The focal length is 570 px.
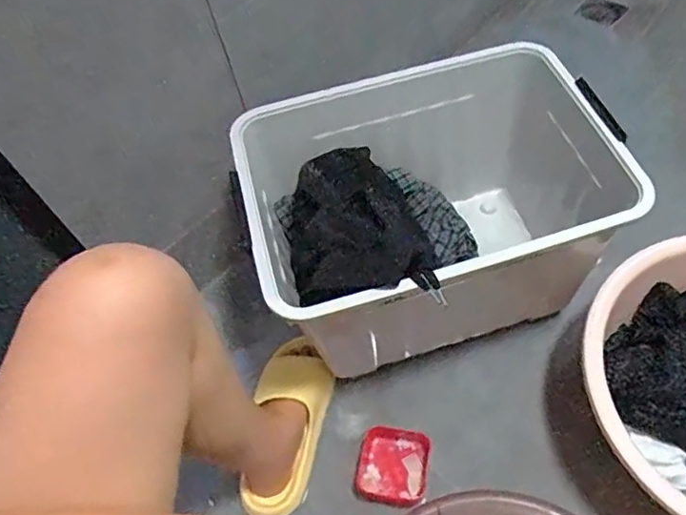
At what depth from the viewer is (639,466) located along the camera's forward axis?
24.72 inches

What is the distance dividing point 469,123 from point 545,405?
43.7 centimetres

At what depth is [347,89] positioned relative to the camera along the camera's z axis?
78.7 cm

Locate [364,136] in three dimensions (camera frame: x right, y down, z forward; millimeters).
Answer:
(33, -177, 841)

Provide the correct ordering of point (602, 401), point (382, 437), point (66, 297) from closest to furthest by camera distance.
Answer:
point (66, 297) → point (602, 401) → point (382, 437)

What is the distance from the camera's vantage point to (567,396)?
819 millimetres

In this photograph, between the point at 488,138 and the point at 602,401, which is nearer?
the point at 602,401

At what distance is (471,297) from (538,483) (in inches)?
11.05

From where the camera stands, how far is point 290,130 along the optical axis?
2.616 feet

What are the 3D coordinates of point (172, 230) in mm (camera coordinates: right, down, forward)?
(-241, -39, 846)

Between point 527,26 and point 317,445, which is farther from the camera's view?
point 527,26

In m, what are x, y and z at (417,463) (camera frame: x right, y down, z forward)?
(0.101, 0.276, 0.764)

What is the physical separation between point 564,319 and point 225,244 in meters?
0.52

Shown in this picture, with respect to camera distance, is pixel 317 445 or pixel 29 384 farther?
pixel 317 445

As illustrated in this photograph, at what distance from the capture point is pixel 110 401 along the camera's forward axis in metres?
0.43

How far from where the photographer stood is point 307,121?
79.7 centimetres

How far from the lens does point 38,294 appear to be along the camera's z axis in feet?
1.36

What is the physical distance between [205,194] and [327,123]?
195 millimetres

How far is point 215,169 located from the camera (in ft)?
2.58

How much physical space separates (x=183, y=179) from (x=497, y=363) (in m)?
0.52

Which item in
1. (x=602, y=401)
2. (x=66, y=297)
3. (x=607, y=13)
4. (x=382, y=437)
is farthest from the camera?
(x=607, y=13)

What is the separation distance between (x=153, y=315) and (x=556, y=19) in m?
1.21

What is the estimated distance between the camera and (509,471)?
31.97 inches
